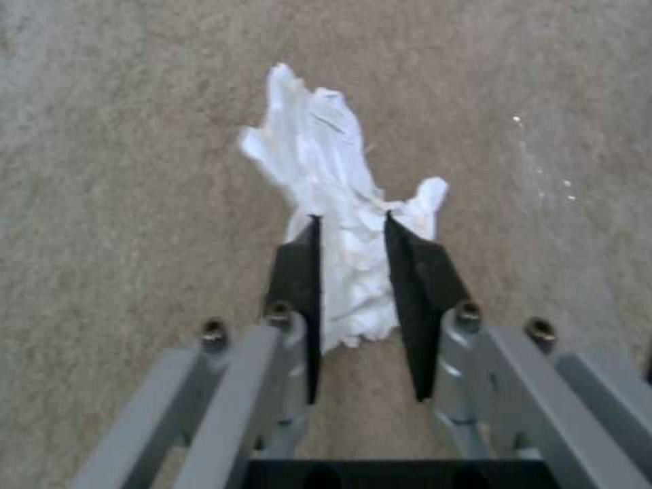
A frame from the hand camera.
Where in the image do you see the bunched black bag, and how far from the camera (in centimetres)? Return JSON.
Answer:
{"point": null, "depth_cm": null}
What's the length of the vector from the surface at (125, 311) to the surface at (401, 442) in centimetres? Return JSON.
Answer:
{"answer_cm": 14.3}
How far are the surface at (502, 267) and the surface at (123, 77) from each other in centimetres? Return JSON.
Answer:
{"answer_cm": 23.3}
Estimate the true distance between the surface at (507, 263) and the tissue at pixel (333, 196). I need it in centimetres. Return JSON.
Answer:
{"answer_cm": 9.9}
